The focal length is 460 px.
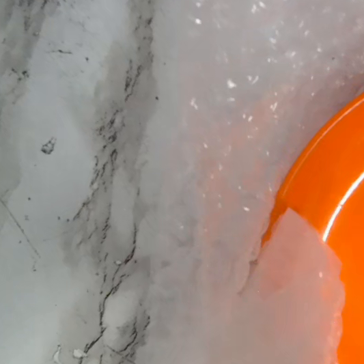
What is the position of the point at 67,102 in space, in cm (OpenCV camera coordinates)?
(-4.5, -3.0, 20.1)

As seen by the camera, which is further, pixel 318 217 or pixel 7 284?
pixel 7 284

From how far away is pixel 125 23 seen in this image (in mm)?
189

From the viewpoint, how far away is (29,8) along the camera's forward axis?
0.666 ft

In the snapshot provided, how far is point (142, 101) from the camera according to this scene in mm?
189

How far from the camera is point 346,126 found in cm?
14.3

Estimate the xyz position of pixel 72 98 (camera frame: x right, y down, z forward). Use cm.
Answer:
(-4.3, -3.1, 20.0)

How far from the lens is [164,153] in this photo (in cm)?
18.8

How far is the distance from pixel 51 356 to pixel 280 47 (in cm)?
16.1

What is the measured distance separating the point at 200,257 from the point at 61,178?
0.07 metres

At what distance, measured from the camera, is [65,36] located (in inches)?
7.82

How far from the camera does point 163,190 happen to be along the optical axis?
0.19 m

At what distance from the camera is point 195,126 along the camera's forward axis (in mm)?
182

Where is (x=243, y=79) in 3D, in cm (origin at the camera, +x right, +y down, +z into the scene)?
(2.4, -3.6, 17.4)

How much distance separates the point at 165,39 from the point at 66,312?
0.12m

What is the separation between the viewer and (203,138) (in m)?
0.18

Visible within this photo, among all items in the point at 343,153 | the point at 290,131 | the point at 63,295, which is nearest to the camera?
the point at 343,153

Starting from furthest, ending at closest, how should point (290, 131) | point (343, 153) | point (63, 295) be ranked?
1. point (63, 295)
2. point (290, 131)
3. point (343, 153)

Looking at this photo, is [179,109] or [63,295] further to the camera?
[63,295]

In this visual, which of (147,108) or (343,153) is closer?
(343,153)

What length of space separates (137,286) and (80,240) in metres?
0.03

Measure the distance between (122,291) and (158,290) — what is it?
0.02 m

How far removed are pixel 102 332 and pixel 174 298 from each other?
38mm
